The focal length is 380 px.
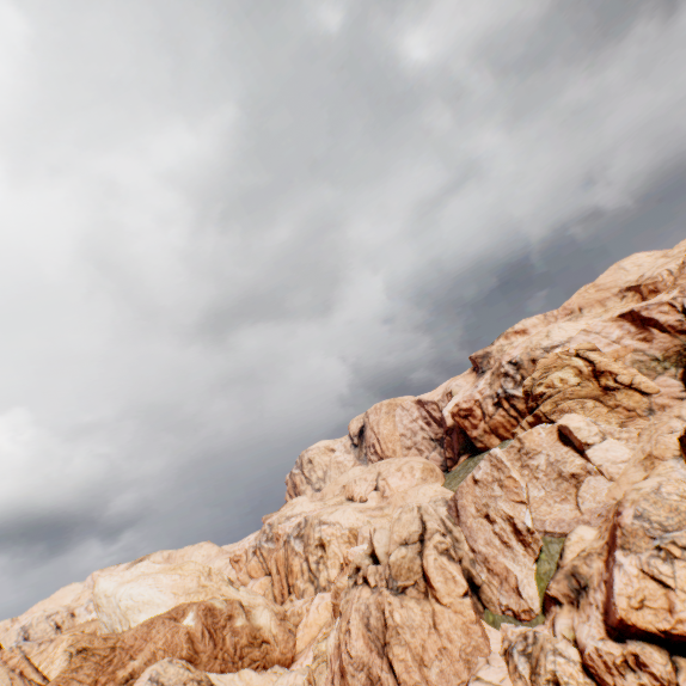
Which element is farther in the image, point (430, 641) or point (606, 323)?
point (606, 323)

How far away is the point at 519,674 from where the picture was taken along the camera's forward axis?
53.1ft

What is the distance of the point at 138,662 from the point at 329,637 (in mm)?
22982

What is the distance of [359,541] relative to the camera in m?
63.1

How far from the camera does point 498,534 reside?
2190 cm

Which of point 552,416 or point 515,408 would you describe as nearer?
point 552,416

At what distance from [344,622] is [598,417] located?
21.1 m

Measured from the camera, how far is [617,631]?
14161mm

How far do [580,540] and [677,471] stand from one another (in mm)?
5729

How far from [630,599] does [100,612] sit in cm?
6351

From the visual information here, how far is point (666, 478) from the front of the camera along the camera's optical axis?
55.3 feet

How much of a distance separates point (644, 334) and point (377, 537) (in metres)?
23.0

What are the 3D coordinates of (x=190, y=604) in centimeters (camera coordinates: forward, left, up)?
(4370, 1767, -3052)

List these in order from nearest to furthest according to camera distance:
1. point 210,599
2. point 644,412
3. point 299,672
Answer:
point 644,412
point 299,672
point 210,599

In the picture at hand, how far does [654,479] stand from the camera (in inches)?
672

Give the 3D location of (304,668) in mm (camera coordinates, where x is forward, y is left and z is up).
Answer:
(32200, 3336, -28371)

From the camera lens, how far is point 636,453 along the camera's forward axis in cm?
2022

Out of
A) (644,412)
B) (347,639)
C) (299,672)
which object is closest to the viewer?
(347,639)

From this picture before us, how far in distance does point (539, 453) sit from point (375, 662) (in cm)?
1577

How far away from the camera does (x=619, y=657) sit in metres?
13.5

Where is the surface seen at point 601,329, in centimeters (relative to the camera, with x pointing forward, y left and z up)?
(2779, -1905, 91)

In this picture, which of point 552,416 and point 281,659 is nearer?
point 552,416

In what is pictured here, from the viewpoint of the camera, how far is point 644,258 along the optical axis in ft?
251
